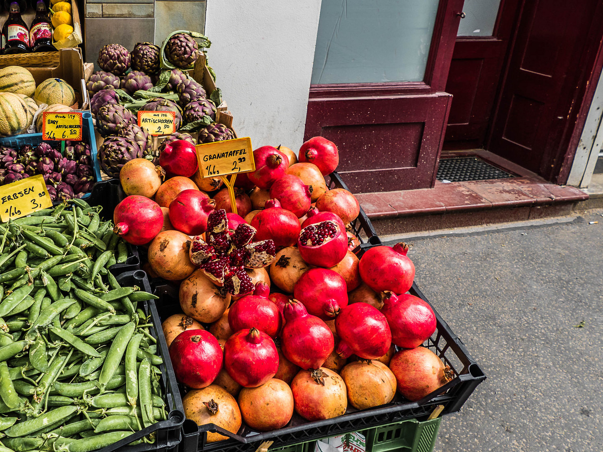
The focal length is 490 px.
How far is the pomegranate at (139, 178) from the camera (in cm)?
211.7
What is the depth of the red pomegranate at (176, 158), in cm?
220.5
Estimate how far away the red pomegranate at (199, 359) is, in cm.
159.8
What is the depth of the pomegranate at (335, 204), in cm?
219.3
